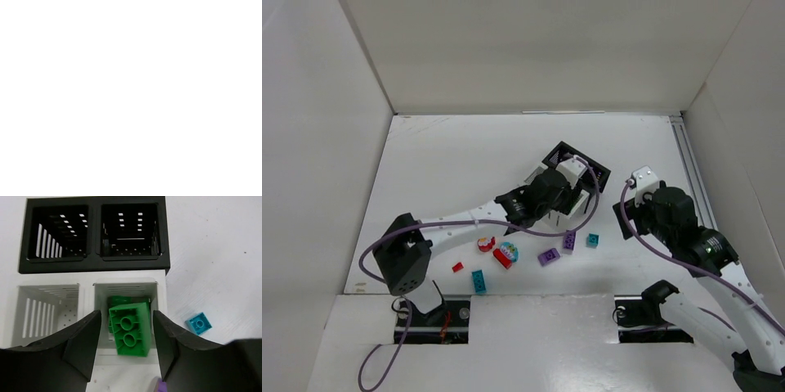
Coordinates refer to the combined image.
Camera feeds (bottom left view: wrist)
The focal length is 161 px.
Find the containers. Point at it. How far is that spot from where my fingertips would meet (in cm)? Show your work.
Where the fingertips would meet: at (126, 313), depth: about 14.9 cm
Containers: at (91, 269), depth: about 19.4 cm
Forward = object depth - fingertip depth = 19.4 - 14.9 = 4.5 cm
Right of the fingertips: about -4.4 cm
Down from the fingertips: about -4.9 cm
Total distance = sqrt(forward^2 + right^2 + down^2) = sqrt(4.5^2 + (-4.4)^2 + (-4.9)^2) = 8.0 cm
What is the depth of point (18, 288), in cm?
19.0
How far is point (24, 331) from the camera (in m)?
0.20
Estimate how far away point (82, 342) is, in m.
0.10
